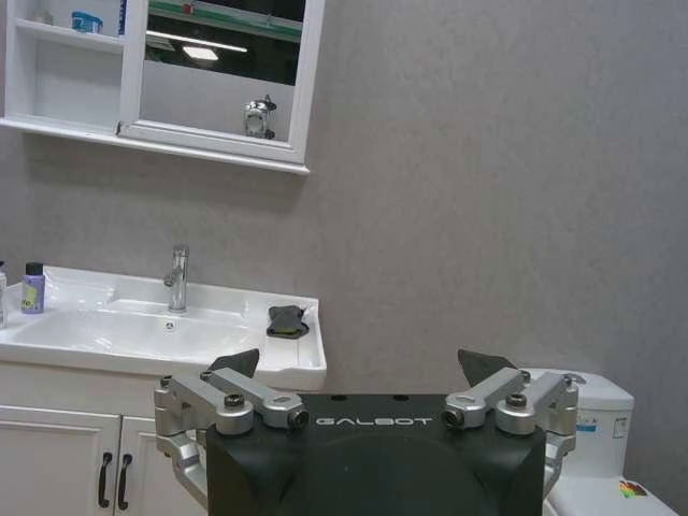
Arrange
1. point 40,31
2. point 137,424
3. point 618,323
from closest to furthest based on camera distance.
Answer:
point 137,424
point 40,31
point 618,323

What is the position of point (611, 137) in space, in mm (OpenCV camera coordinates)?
(838, -380, 1266)

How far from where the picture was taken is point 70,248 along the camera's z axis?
46.91 inches

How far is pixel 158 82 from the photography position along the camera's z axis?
41.77 inches

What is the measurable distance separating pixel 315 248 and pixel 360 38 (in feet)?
1.992

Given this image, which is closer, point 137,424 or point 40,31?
point 137,424

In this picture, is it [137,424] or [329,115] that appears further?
[329,115]

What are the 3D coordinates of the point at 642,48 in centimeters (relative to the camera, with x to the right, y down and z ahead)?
(90.7, -63.2, 123.0)

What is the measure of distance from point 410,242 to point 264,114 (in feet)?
1.815

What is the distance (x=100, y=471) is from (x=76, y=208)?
2.353 ft

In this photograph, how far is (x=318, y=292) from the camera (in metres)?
1.276

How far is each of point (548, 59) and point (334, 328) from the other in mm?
1020

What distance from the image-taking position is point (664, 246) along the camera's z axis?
1.339 metres

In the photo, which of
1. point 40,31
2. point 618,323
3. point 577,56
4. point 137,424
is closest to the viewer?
point 137,424

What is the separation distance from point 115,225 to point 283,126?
1.833 feet

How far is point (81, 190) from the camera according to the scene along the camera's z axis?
116.8 centimetres

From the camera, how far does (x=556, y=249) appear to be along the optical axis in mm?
1310

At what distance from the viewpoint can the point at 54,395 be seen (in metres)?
0.799

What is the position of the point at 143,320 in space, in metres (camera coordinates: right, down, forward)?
(-0.520, 0.161, 1.120)

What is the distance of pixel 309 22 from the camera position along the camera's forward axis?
1045 millimetres

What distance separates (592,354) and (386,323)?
71.2 cm

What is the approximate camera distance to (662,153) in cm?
128.8
